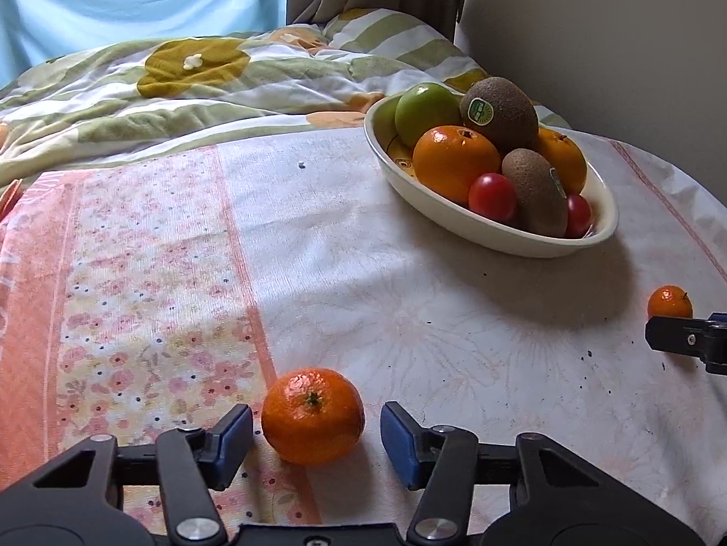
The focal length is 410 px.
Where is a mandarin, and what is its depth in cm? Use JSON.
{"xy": [313, 415], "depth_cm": 14.1}
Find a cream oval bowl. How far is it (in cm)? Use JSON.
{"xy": [540, 248], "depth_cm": 20.3}
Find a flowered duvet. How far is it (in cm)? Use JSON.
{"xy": [117, 86], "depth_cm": 72.8}
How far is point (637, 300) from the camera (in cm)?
22.5
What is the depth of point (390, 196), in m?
0.262
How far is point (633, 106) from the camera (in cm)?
65.2
